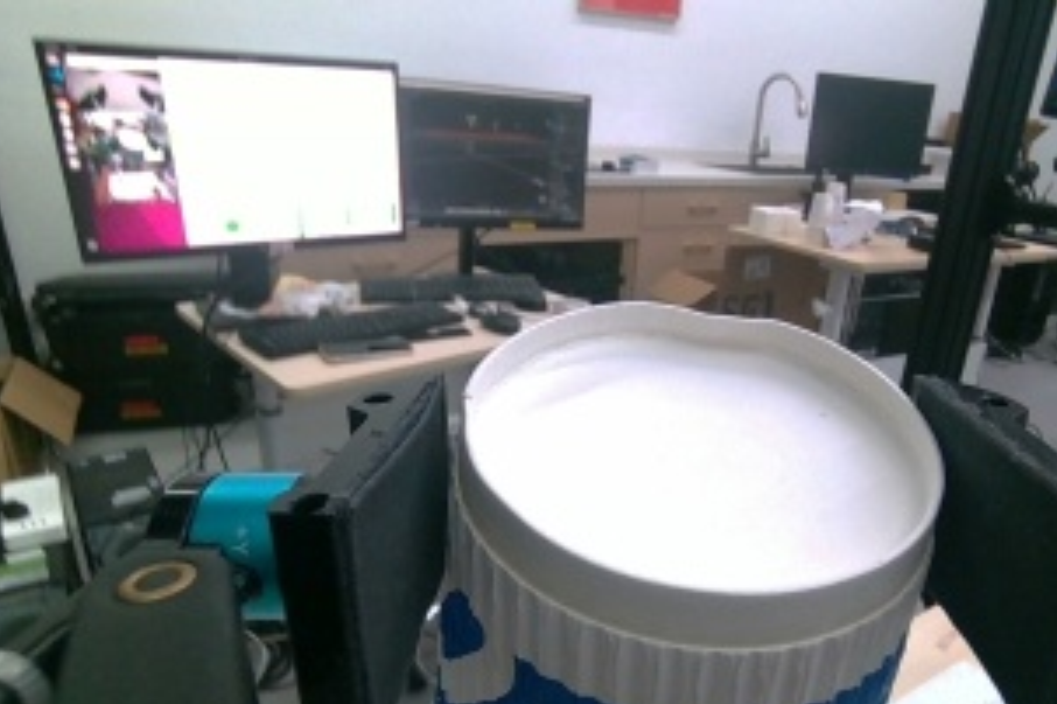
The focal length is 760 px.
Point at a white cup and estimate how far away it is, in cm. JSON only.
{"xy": [691, 579], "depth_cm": 7.7}
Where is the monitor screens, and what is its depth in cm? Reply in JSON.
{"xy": [225, 148], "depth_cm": 141.4}
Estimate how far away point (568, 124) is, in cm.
187.9
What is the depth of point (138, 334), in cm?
235.0
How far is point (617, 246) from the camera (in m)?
2.902
